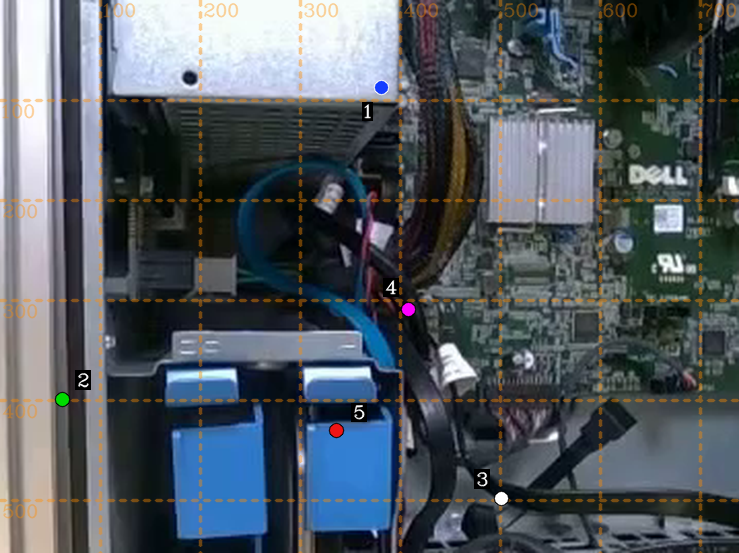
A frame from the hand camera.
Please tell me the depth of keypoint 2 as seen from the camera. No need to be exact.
328 millimetres
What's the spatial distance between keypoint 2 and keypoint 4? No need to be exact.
163 millimetres
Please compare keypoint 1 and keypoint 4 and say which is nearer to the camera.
Keypoint 1
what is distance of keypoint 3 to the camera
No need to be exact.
333 millimetres
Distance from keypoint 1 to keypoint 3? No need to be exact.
208 millimetres
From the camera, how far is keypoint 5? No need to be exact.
187 millimetres
